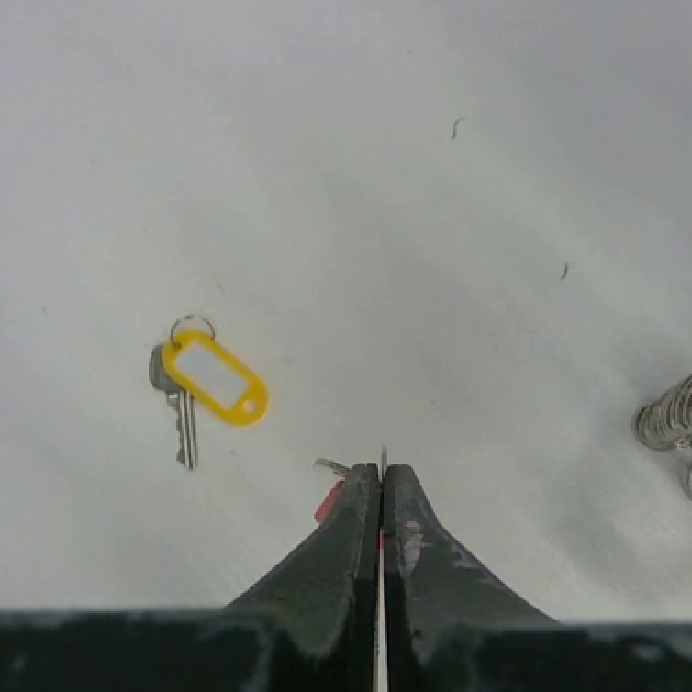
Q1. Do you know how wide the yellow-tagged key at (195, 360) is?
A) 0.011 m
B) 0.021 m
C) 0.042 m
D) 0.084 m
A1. B

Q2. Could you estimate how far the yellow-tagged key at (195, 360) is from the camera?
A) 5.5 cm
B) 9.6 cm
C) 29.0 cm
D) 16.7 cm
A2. C

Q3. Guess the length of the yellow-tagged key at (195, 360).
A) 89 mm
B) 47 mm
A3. B

